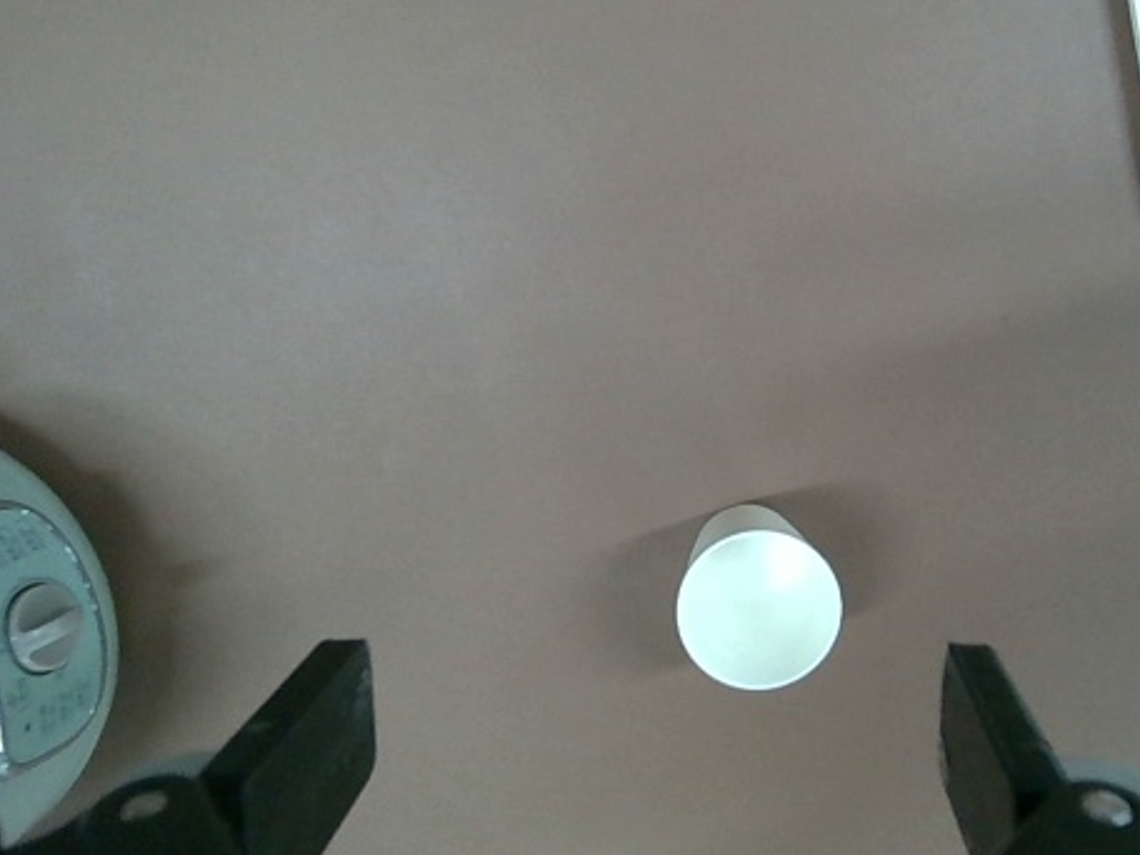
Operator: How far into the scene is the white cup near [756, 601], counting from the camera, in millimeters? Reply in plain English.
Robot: The z-distance from the camera to the white cup near [756, 601] is 450 millimeters.
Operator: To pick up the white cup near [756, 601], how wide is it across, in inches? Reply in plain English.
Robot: The real width of the white cup near [756, 601] is roughly 3.1 inches.
